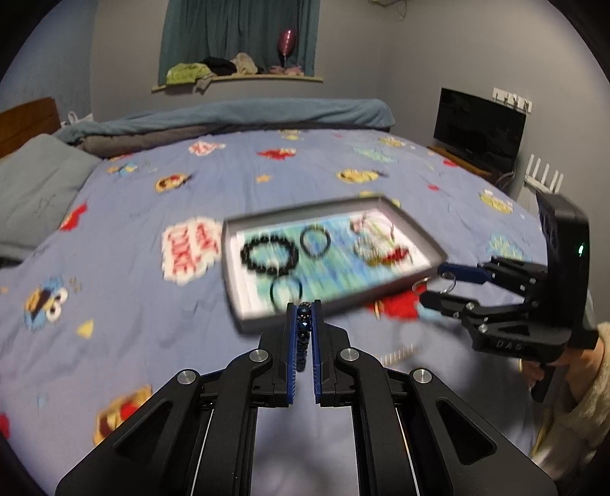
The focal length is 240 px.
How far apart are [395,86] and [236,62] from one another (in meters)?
1.596

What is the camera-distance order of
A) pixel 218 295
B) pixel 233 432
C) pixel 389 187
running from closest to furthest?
pixel 233 432 → pixel 218 295 → pixel 389 187

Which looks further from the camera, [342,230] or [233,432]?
[342,230]

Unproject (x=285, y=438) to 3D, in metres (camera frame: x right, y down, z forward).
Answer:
(-0.017, 0.159, 0.154)

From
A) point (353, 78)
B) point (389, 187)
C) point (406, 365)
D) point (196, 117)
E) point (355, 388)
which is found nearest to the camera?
point (355, 388)

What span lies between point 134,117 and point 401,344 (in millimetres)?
1387

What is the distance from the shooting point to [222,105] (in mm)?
896

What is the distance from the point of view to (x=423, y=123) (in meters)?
1.618

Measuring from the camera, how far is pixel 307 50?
1.652m

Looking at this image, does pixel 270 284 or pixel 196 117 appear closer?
pixel 270 284

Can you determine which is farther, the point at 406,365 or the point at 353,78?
the point at 353,78

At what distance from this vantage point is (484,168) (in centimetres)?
116.2

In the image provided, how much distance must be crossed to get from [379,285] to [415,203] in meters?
0.323

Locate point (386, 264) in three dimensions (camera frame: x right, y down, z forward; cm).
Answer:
(11.9, 1.8, 33.1)

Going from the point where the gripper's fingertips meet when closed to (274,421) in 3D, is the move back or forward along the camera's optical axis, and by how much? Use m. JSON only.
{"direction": "forward", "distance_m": 0.036}

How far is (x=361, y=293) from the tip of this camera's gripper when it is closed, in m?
0.142

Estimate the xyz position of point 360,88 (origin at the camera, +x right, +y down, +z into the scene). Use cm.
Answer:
(60.6, -178.0, 206.1)

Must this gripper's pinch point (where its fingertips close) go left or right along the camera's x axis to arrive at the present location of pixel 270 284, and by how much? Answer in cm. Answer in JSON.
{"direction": "left", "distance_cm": 4.4}

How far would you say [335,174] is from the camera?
23.23 inches

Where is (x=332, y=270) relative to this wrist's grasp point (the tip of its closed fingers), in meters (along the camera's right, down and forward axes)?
(0.038, -0.010, 0.190)

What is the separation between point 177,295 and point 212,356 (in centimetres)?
10.1

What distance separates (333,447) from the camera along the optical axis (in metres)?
0.148

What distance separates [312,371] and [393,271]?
186mm

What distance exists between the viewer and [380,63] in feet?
6.174

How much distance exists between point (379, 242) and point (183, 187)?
0.463 metres

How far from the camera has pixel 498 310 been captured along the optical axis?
129 mm

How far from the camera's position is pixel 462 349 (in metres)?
0.212
